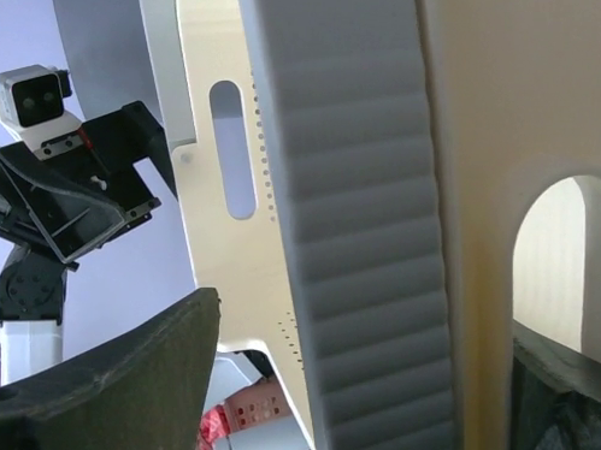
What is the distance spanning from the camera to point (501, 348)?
0.09 metres

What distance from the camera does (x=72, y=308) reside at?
0.89 m

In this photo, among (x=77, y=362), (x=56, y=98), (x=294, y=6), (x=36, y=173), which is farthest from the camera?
(x=56, y=98)

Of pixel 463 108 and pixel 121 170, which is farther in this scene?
pixel 121 170

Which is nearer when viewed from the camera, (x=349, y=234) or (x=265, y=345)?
(x=349, y=234)

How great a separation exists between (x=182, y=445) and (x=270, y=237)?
0.33 meters

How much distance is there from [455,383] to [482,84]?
0.05 meters

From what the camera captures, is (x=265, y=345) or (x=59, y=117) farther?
(x=59, y=117)

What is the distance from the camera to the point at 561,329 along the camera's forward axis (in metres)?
0.13

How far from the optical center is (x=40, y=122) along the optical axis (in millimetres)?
457

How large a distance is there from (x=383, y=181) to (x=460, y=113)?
0.02 meters

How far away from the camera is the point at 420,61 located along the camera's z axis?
0.07m

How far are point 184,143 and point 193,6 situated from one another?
0.10 m

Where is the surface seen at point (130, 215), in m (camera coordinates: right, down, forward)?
(-0.149, -0.008, 0.470)

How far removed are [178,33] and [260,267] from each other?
0.19m

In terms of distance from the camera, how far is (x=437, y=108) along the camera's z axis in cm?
7.6

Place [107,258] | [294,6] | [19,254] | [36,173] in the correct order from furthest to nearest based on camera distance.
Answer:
[107,258]
[19,254]
[36,173]
[294,6]

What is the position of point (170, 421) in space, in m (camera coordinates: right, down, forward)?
(-0.025, 0.038, 0.102)

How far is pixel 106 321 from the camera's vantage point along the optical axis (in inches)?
35.97

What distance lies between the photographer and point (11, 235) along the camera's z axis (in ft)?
1.65

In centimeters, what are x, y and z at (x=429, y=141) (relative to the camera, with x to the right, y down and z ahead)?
(1.9, -1.2, 7.7)

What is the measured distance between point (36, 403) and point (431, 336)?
0.186 ft

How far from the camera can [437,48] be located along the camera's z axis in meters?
0.07
